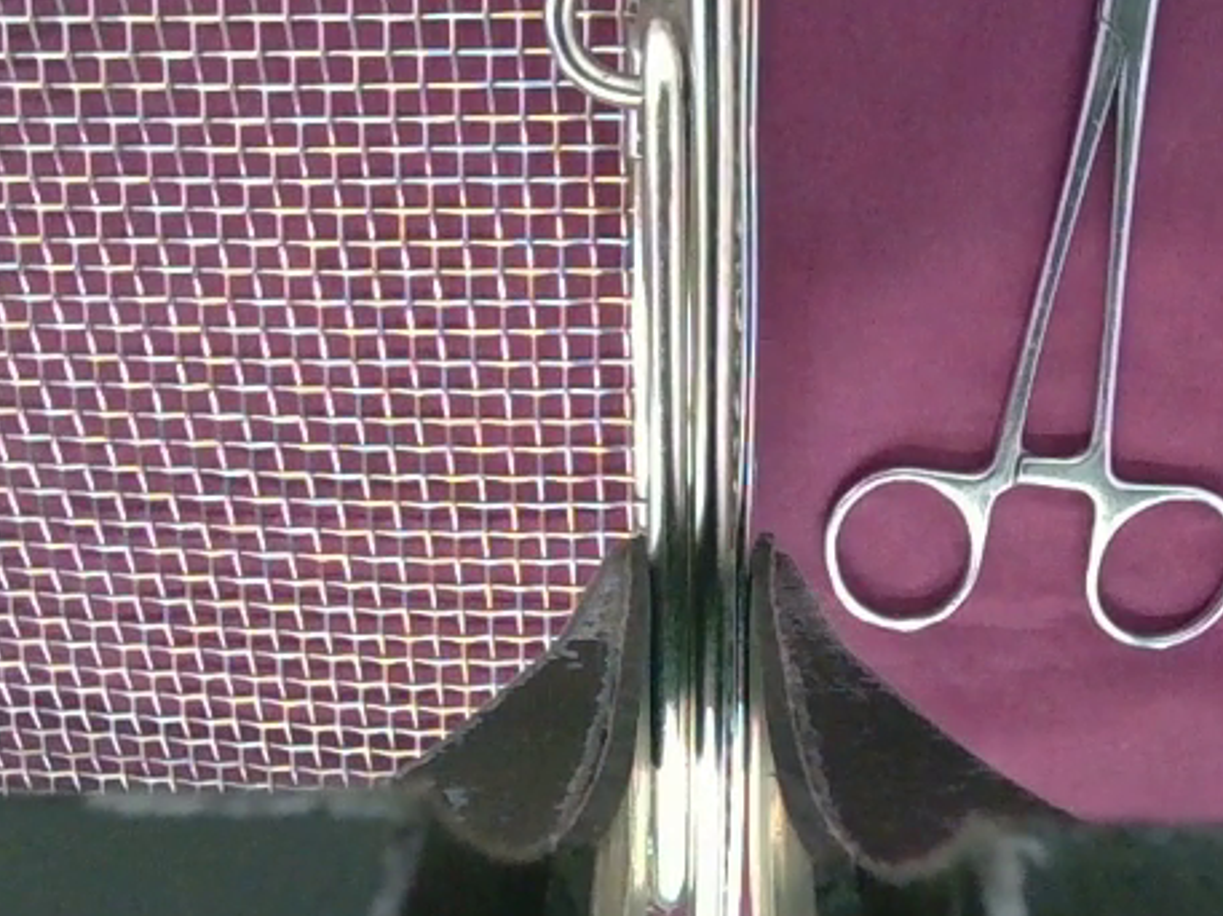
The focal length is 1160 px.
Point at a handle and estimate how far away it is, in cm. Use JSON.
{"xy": [970, 494], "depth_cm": 19.6}
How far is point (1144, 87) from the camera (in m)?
0.17
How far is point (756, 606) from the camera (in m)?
0.12
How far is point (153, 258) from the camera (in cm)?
19.0
